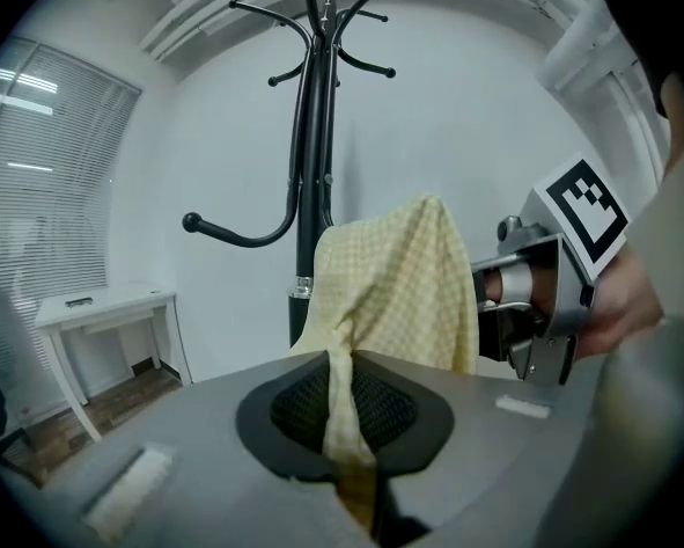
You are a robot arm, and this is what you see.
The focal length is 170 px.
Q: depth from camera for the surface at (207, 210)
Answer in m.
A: 0.704
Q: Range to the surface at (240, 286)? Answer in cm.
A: 71.6
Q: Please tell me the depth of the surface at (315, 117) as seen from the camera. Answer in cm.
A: 16.5
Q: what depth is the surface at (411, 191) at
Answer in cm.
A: 53.3
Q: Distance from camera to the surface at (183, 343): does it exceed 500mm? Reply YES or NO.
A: YES
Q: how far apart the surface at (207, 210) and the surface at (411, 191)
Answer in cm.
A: 91.9
